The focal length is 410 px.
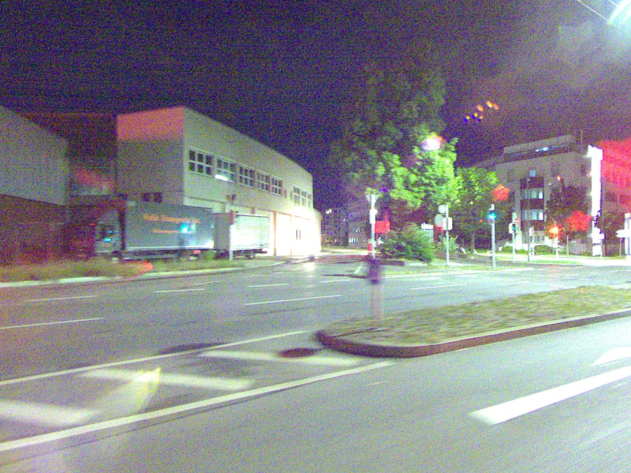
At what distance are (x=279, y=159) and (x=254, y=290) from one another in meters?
38.6

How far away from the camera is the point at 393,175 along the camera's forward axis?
25.9 metres

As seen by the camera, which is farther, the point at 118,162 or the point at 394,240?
the point at 118,162

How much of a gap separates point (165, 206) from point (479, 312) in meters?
22.7

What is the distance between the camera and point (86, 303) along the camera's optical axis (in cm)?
901

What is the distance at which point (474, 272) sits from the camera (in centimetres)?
1956

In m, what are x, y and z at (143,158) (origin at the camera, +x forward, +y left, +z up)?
(33.04, 13.86, 6.03)

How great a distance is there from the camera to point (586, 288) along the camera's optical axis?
11.3 metres

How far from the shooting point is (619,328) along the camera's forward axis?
23.1ft

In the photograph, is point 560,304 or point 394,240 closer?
point 560,304

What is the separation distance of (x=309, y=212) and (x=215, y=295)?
53.2m

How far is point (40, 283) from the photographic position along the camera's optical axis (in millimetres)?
13353

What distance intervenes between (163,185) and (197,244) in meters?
6.75

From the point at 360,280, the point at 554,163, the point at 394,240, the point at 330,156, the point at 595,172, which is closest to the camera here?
the point at 360,280

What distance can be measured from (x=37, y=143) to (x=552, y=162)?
71.8m

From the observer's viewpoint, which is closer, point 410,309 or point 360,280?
point 360,280

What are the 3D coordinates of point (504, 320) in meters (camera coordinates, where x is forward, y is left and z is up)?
(6.85, -3.17, -1.36)

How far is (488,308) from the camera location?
8.04 metres

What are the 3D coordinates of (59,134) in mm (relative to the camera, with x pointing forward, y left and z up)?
(33391, 20790, 7984)

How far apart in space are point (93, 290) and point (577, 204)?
230ft

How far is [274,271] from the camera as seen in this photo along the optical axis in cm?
1909

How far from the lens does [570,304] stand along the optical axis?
8.75 metres

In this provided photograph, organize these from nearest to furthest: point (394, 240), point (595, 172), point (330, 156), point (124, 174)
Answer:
point (394, 240) < point (330, 156) < point (124, 174) < point (595, 172)
